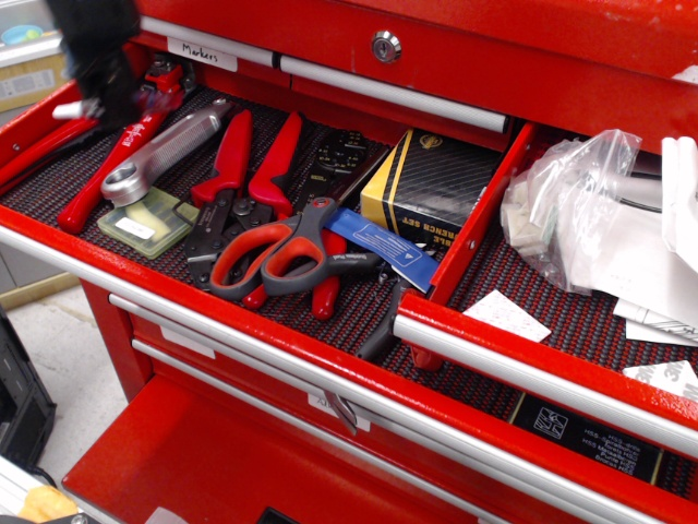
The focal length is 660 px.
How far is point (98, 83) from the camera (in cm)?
39.5
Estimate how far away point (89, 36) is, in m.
0.393
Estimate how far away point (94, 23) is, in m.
0.388
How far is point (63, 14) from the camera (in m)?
0.381
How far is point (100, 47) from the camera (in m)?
0.387
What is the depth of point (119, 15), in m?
0.387
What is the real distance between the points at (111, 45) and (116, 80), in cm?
2.3
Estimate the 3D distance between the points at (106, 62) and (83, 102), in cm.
3.5
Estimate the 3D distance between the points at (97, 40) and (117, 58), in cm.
3.8
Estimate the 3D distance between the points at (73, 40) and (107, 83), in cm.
3.0
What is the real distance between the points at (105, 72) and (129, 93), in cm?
2.2
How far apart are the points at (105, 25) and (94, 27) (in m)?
0.006
